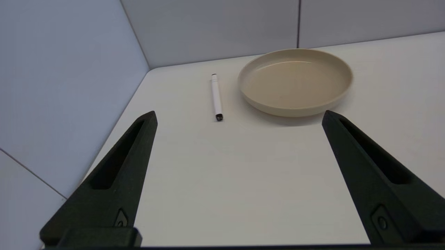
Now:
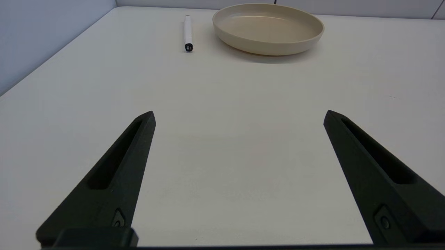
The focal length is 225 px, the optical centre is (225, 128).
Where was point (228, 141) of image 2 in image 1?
[265, 239]
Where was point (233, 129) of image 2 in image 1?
[268, 222]
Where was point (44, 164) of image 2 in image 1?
out of view
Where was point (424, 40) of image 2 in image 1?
out of view
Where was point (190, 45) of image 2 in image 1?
[220, 115]
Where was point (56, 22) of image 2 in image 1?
[105, 110]
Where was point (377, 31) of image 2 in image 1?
[417, 59]
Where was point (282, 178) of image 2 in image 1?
out of view
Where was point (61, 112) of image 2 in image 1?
hidden
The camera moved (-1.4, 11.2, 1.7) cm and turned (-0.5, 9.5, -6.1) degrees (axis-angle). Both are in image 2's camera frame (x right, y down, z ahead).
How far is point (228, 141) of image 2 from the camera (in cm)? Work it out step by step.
In image 1: (265, 239)
Lens distortion: small
Without the rotation = (265, 239) rotated by (0.5, -9.5, 6.1) degrees = (216, 237)
Shift in y = 237 − 141 = 96 px
Pixels from centre = 237 − 128 = 109 px
Depth = (focal length × move down − pixels from centre × move ahead) ÷ shift = (225 × 11.2 − 109 × 1.7) ÷ 96 = (2520 − 185.3) ÷ 96 = 2334.7 ÷ 96 = 24.3 cm
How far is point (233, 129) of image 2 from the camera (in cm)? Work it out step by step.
In image 1: (268, 222)
Lens distortion: small
Without the rotation = (268, 222) rotated by (0.5, -9.5, 6.1) degrees = (220, 220)
Shift in y = 220 − 129 = 91 px
Pixels from centre = 220 − 128 = 92 px
Depth = (focal length × move down − pixels from centre × move ahead) ÷ shift = (225 × 11.2 − 92 × 1.7) ÷ 91 = (2520 − 156.4) ÷ 91 = 2363.6 ÷ 91 = 26.0 cm
